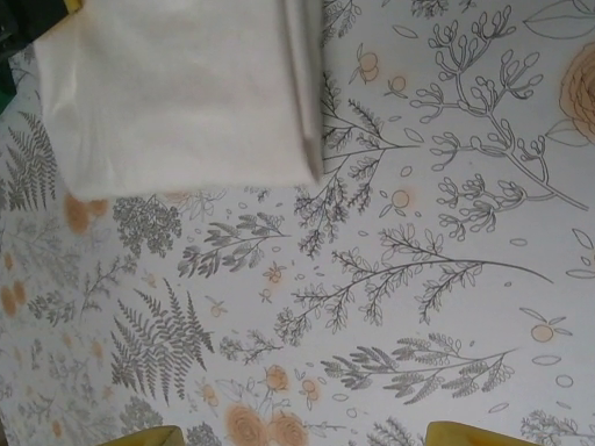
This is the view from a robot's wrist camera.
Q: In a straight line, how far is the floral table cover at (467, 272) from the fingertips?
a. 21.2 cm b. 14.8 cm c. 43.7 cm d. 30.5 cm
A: b
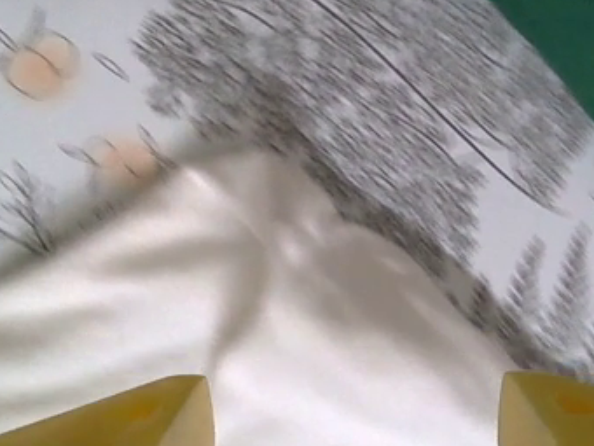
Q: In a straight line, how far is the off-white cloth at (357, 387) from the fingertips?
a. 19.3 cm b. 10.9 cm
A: b
